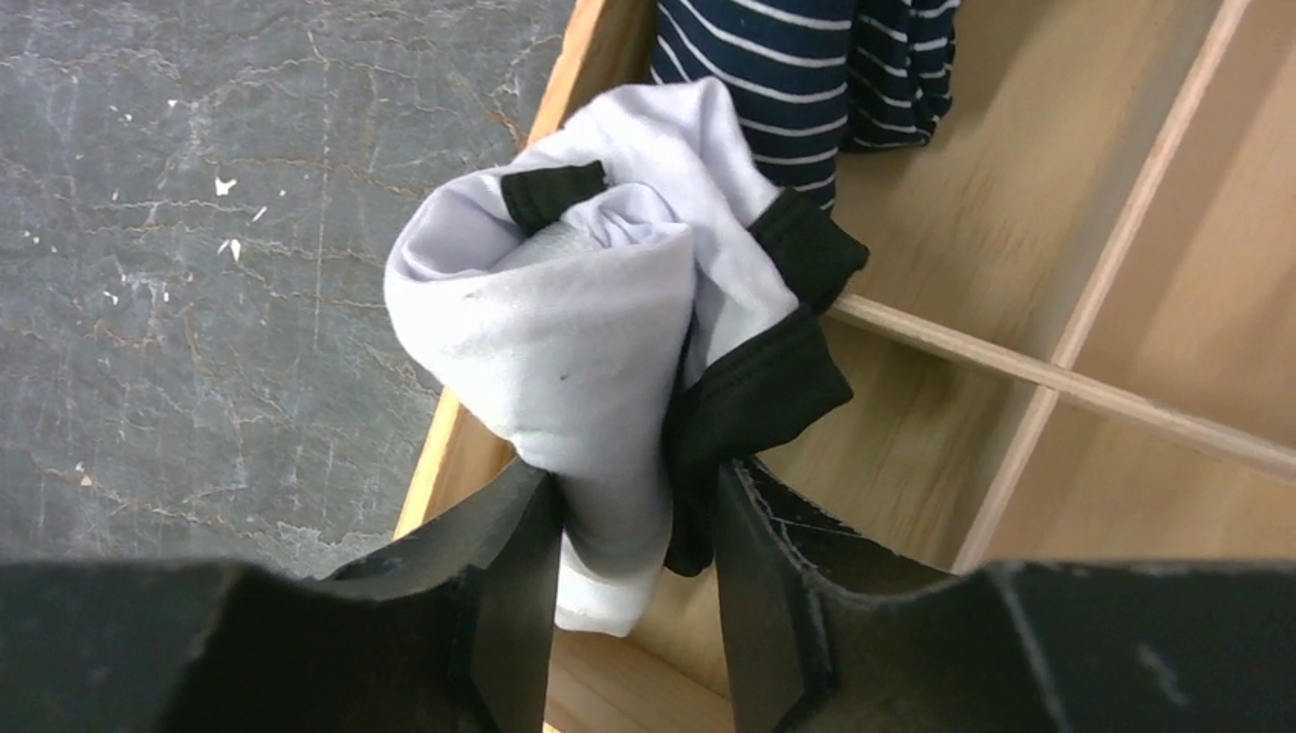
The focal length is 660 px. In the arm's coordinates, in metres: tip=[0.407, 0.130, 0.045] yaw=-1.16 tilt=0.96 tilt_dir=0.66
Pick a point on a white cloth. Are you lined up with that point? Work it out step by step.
White cloth: at (546, 332)
Spot straight below the gripper: (637, 442)
Offset right in the picture ~ 0.002 m
Offset up in the picture ~ 0.021 m
Picture right, in the arm's axes = (cos(yaw), sin(yaw)) = (cos(-1.16), sin(-1.16)) = (0.399, -0.917)
Picture up, in the arm's axes = (-sin(yaw), cos(yaw)) = (0.917, 0.399)
Move = offset right * picture right + offset up * picture up = 0.002 * (0.399, -0.917) + 0.021 * (0.917, 0.399) = (0.020, 0.007) m
Target = tip + move = (0.407, 0.130) + (0.020, 0.007) = (0.427, 0.137) m
Distance to move = sqrt(0.020**2 + 0.007**2) = 0.021 m
Lined up (within 0.02 m)? 0.021 >= 0.02, so no
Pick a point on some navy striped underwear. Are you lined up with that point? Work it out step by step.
Navy striped underwear: at (830, 67)
Spot straight below the gripper: (637, 442)
Offset right in the picture ~ 0.044 m
Offset up in the picture ~ 0.075 m
Picture right, in the arm's axes = (cos(yaw), sin(yaw)) = (cos(-1.16), sin(-1.16)) = (0.399, -0.917)
Picture up, in the arm's axes = (-sin(yaw), cos(yaw)) = (0.917, 0.399)
Move = offset right * picture right + offset up * picture up = 0.044 * (0.399, -0.917) + 0.075 * (0.917, 0.399) = (0.086, -0.010) m
Target = tip + move = (0.407, 0.130) + (0.086, -0.010) = (0.493, 0.120) m
Distance to move = sqrt(0.086**2 + (-0.010)**2) = 0.087 m
Lined up (within 0.02 m)? 0.087 >= 0.02, so no
